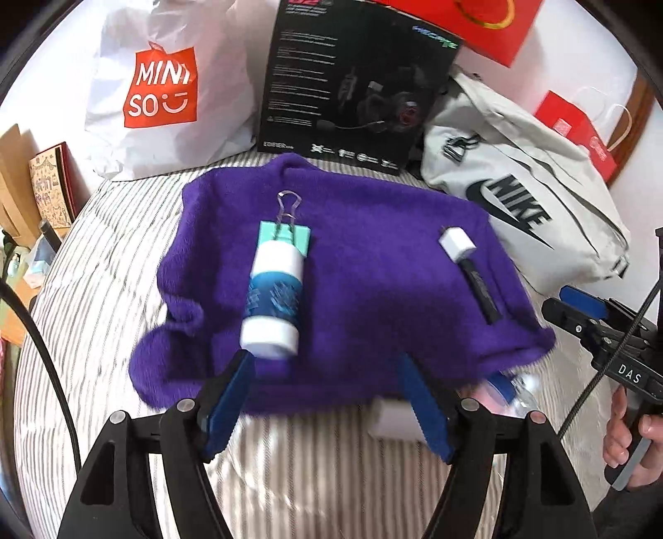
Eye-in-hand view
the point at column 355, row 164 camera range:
32 cm
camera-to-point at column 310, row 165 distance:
25 cm
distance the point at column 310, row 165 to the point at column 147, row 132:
18 cm
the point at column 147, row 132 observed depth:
17 cm
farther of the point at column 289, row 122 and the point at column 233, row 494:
The point at column 289, row 122
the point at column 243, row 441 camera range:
14 cm
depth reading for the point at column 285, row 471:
13 cm
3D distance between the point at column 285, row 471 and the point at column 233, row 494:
4 cm
